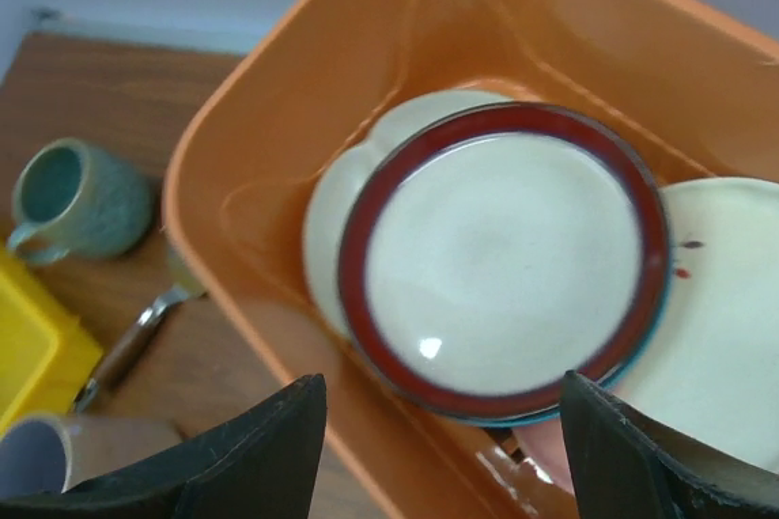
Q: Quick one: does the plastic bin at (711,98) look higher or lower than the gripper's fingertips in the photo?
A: higher
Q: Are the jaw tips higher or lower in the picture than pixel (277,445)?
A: higher
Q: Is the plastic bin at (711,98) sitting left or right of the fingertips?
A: right
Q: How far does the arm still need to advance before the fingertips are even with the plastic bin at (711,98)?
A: approx. 7.6 in
